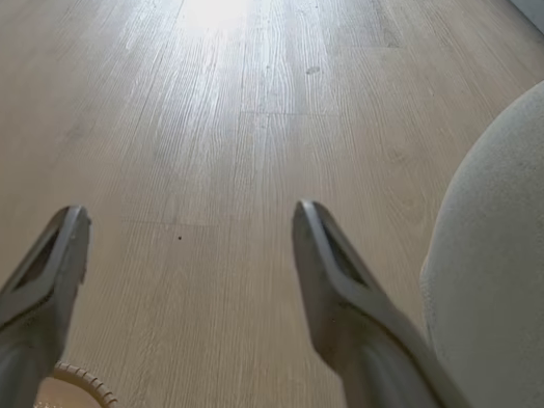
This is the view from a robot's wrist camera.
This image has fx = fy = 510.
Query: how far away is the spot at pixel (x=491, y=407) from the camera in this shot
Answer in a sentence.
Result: The range from the camera to the spot at pixel (x=491, y=407) is 37cm.
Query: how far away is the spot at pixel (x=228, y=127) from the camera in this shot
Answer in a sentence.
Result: The range from the camera to the spot at pixel (x=228, y=127) is 90cm.
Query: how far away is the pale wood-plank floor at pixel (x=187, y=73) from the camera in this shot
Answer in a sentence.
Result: The range from the camera to the pale wood-plank floor at pixel (x=187, y=73) is 104cm.
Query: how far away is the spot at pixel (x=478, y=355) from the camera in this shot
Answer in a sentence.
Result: The range from the camera to the spot at pixel (x=478, y=355) is 39cm.
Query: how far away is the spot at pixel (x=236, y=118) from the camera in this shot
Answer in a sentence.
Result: The range from the camera to the spot at pixel (x=236, y=118) is 92cm.
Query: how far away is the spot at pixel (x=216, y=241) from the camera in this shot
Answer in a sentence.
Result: The range from the camera to the spot at pixel (x=216, y=241) is 70cm.
